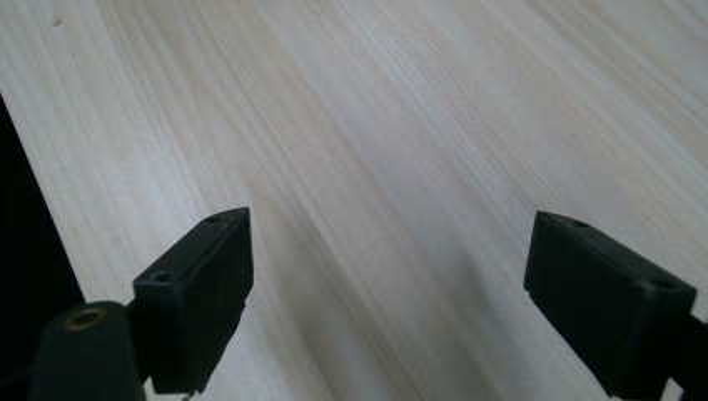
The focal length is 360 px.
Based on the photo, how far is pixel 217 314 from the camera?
75mm

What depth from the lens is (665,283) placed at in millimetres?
63

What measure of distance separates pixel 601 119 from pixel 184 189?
0.523 feet

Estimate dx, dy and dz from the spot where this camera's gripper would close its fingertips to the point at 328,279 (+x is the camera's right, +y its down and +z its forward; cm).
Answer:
(-1.7, 2.0, 1.1)

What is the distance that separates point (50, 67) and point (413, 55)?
0.15 m

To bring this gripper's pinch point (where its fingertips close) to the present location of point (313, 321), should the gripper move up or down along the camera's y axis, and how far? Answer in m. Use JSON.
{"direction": "down", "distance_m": 0.033}

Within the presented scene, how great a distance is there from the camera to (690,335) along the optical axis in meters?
0.06

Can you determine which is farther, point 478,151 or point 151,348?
point 478,151

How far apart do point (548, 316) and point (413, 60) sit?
105 millimetres

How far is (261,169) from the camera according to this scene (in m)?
0.13

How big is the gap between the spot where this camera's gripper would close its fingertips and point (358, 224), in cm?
1.7

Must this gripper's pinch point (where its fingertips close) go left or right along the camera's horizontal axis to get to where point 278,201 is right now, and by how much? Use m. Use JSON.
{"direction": "left", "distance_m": 0.036}

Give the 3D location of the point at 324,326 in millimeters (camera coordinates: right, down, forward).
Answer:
(-9, 42, 119)

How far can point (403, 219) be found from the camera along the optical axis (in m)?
0.13

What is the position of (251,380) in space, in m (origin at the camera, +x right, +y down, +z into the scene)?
(-0.033, 0.057, 0.115)

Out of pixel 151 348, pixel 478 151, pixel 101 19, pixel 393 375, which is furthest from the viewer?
pixel 101 19

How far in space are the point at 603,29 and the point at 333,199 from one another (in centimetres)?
13.3

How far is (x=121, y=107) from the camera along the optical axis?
5.63 inches

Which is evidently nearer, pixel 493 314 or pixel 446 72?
pixel 493 314

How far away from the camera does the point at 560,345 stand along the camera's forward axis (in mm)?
116

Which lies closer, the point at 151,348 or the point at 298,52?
the point at 151,348

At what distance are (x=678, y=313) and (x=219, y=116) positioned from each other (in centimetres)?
14.3

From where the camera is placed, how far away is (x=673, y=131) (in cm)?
13.6

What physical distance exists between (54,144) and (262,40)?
9.1 cm

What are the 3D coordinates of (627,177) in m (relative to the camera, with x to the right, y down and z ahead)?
(0.100, -0.008, 0.131)

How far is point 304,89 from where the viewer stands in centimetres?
14.3

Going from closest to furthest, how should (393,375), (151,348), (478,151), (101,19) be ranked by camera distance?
(151,348), (393,375), (478,151), (101,19)
